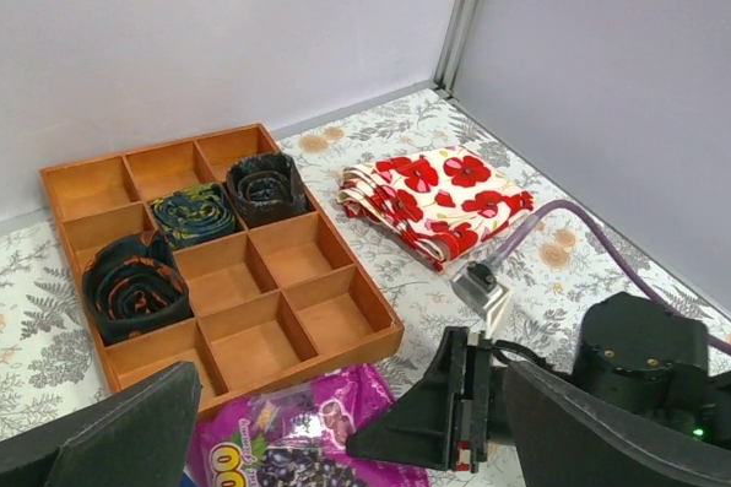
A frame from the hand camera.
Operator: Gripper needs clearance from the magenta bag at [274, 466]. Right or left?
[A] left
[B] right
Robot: [B]
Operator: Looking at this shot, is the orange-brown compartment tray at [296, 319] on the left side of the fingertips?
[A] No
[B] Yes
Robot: [B]
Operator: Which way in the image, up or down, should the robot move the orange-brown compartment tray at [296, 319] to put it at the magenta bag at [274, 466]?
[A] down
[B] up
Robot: [A]
